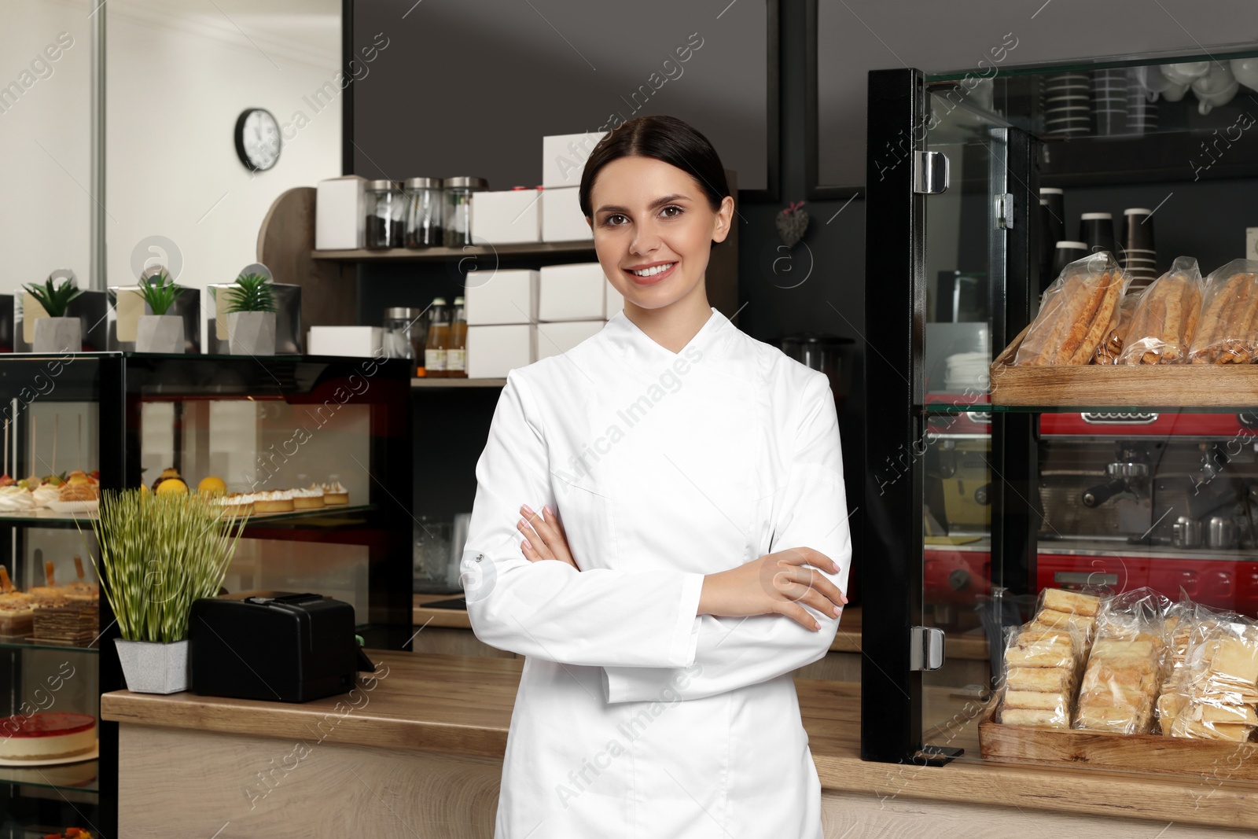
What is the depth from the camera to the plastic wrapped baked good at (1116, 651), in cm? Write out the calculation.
Edges: (1141, 587), (1110, 732)
Actual size across the line of sight ≈ 18.3 cm
Size in pixels = sqrt((1141 - 1110)^2 + (732 - 587)^2) = 148 px
Focal length ≈ 1130 px
Depth = focal length * actual size / size in pixels = 1130 * 18.3 / 148 = 139.7 cm
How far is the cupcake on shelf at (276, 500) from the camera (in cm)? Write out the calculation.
Edges: (253, 503), (293, 499)
Actual size across the line of sight ≈ 8.7 cm
Size in pixels = sqrt((293 - 253)^2 + (503 - 499)^2) = 40 px
Depth = focal length * actual size / size in pixels = 1130 * 8.7 / 40 = 245.8 cm
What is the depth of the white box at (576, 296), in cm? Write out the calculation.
Edges: (539, 292), (605, 292)
Actual size across the line of sight ≈ 17.7 cm
Size in pixels = 605 - 539 = 66 px
Depth = focal length * actual size / size in pixels = 1130 * 17.7 / 66 = 303.0 cm
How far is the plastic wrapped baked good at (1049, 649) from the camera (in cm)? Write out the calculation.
Edges: (1062, 590), (1028, 726)
Actual size across the line of sight ≈ 17.7 cm
Size in pixels = sqrt((1062 - 1028)^2 + (726 - 590)^2) = 140 px
Depth = focal length * actual size / size in pixels = 1130 * 17.7 / 140 = 142.9 cm
